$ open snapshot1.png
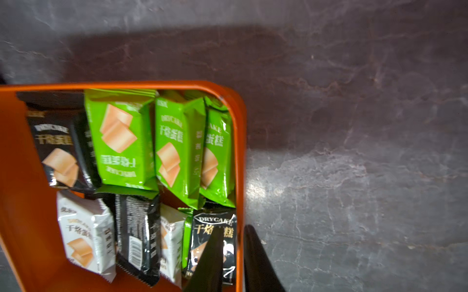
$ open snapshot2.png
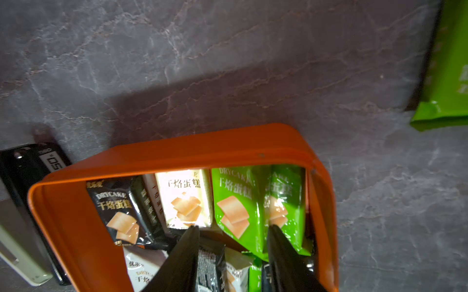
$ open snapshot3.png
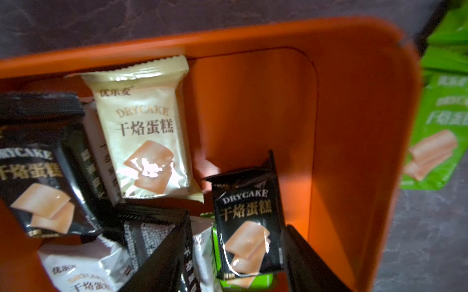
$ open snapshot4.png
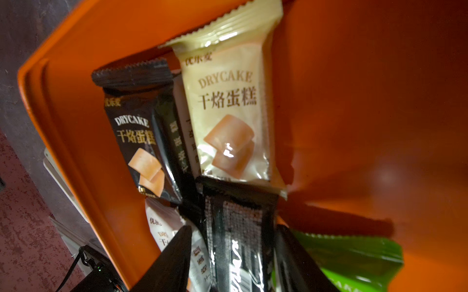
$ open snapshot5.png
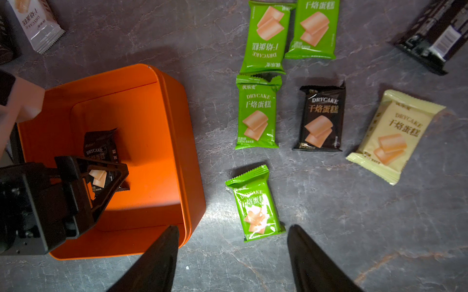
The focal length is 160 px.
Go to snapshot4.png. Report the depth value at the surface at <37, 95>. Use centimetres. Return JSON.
{"estimate_cm": 7.7}
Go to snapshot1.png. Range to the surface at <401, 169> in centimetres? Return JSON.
{"estimate_cm": 12.9}
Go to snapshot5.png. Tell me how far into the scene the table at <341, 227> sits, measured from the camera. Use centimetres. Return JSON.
{"estimate_cm": 20.2}
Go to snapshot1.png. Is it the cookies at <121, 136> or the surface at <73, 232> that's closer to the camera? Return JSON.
{"estimate": "cookies at <121, 136>"}
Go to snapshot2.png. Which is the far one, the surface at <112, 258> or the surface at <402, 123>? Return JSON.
{"estimate": "surface at <112, 258>"}
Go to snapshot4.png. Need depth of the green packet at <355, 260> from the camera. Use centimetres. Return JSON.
{"estimate_cm": 7.9}
